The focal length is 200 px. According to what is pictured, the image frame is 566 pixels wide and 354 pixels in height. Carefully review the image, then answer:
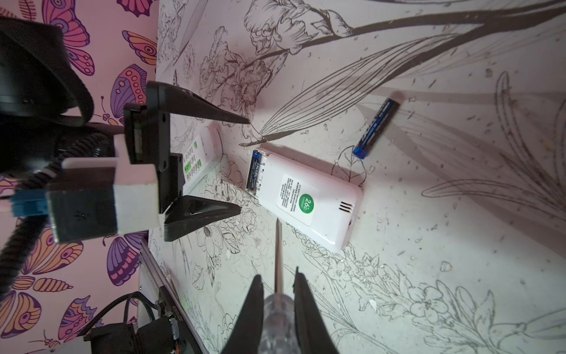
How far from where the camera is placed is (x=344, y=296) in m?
0.168

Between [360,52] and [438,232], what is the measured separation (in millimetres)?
133

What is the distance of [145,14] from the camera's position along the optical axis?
529 millimetres

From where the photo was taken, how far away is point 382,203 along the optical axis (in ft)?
0.484

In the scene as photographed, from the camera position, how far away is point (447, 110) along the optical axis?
12.2 centimetres

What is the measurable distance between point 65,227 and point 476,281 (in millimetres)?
224

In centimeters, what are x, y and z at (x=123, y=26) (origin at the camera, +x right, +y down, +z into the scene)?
(-39.0, -34.6, 50.4)

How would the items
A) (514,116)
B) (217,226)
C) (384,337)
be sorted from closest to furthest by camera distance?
(514,116), (384,337), (217,226)

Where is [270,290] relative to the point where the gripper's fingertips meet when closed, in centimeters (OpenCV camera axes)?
(-0.7, 7.6, 13.4)

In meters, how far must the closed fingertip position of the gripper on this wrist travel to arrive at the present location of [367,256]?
0.094

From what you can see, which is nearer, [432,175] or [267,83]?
[432,175]

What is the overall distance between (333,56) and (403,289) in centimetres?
17.8

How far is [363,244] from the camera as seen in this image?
0.157 m

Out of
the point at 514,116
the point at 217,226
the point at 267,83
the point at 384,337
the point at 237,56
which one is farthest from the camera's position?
the point at 217,226

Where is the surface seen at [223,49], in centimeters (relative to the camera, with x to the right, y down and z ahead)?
(-7.9, -16.8, 29.2)

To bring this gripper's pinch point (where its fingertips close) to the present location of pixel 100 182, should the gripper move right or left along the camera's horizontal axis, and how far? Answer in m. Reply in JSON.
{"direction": "left", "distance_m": 0.090}

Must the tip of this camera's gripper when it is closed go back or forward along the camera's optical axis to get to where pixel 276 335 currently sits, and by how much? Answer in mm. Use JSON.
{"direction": "back", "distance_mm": 32}

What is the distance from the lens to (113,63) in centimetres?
50.3

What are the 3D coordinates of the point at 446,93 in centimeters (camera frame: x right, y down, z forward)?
(10.3, -4.5, 12.2)

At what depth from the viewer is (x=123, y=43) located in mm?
509

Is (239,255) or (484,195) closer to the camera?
(484,195)

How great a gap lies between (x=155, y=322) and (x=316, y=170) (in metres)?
0.448

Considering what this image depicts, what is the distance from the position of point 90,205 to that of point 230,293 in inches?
9.36

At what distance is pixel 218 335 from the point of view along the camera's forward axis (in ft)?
1.019

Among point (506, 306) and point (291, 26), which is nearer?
point (506, 306)

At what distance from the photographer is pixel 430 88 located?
12.7 centimetres

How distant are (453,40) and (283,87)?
137mm
